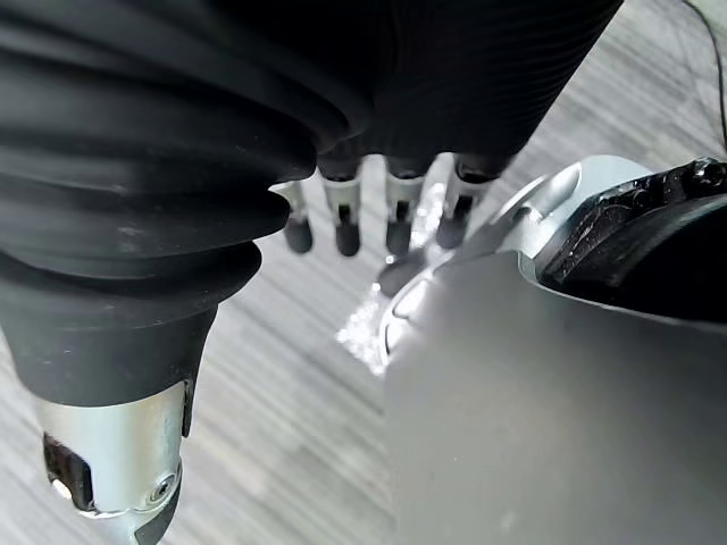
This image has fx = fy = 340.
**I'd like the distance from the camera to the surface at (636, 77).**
The camera is 0.528 meters from the surface at (636, 77).

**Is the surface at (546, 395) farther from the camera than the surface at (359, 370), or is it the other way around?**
I think the surface at (359, 370).

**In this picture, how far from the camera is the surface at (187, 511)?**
About 0.636 meters.

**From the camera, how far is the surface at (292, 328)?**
Approximately 0.586 meters.

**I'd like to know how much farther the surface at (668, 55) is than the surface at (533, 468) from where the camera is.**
Just about 0.381 meters.

